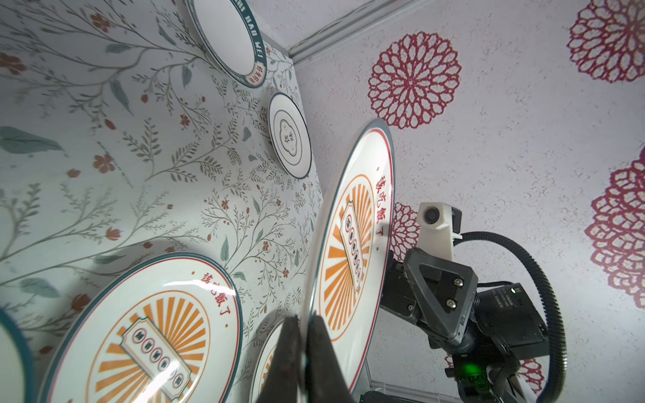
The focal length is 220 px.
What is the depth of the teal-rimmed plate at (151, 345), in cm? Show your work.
Actual size ≈ 17.0 cm
Opposite edges: (71, 327), (241, 327)
Size in the image = 241 − 71 = 170 px
Depth = focal length × actual size / size in the image = 220 × 17.0 / 170 = 22.0 cm
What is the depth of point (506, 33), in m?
0.48
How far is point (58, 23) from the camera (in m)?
0.19
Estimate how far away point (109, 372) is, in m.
0.18
